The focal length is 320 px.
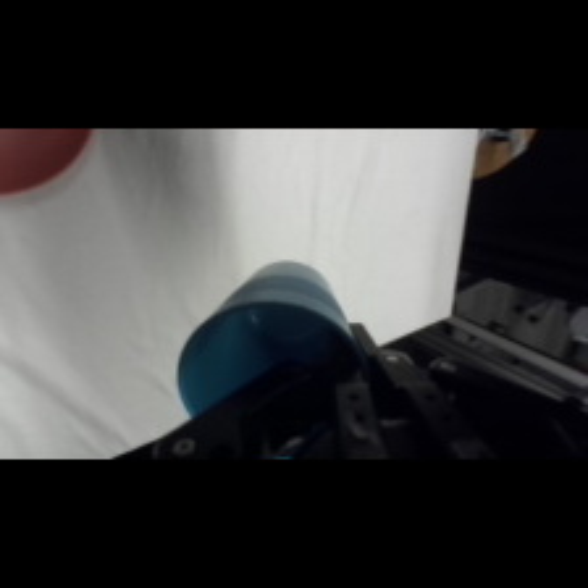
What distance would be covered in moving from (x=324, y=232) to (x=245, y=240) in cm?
12.5

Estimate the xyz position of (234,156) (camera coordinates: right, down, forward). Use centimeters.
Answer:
(-7.1, -16.8, 37.5)

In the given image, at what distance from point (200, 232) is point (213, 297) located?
0.087 meters

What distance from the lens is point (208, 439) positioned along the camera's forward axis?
3.29 inches

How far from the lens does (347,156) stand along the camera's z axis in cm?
45.2

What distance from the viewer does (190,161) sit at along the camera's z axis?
0.353 meters

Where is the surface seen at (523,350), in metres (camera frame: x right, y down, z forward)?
(0.892, 0.205, 1.238)

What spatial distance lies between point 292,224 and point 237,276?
0.106 meters

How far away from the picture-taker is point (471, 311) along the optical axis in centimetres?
197.1

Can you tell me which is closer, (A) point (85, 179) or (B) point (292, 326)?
(B) point (292, 326)

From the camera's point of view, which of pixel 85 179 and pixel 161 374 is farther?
pixel 161 374

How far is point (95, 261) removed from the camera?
1.108 ft

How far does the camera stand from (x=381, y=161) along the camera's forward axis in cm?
48.5

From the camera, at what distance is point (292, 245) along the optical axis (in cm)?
45.2

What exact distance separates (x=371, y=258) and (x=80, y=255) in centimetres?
40.9

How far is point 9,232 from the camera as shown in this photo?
0.970ft
